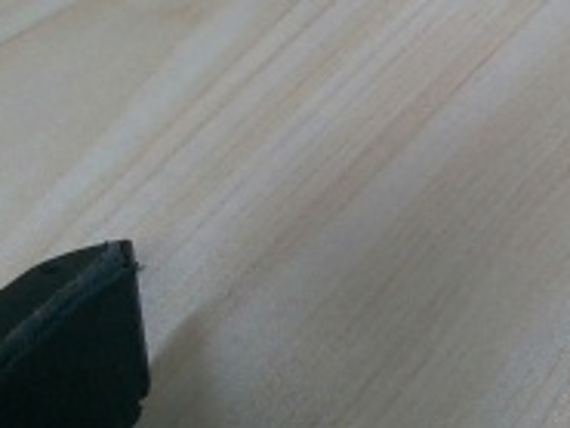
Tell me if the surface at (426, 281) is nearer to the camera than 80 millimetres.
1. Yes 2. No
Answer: 2.
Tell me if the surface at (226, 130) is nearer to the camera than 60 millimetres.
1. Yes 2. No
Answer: 2.
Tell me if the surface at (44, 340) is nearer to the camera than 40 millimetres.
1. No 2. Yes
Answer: 1.
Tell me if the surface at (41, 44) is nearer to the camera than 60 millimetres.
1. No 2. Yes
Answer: 1.
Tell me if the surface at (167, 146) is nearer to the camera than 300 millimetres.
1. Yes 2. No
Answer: 1.
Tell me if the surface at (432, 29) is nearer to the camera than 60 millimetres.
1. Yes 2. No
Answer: 2.
